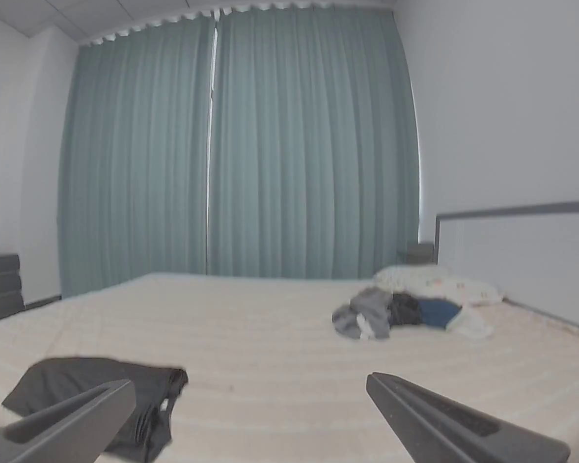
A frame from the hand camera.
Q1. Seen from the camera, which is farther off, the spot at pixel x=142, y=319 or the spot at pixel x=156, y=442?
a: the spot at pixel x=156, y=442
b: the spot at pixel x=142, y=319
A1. b

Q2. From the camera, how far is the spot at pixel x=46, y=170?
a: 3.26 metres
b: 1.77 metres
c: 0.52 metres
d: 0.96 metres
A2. b

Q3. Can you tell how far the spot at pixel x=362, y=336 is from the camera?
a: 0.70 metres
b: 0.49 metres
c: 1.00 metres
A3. a

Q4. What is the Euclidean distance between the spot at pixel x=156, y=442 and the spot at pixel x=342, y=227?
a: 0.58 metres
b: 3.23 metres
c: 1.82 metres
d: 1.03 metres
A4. c

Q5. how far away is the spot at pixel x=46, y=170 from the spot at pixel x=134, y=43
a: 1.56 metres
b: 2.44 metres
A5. a

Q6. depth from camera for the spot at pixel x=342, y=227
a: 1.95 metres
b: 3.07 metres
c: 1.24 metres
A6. a

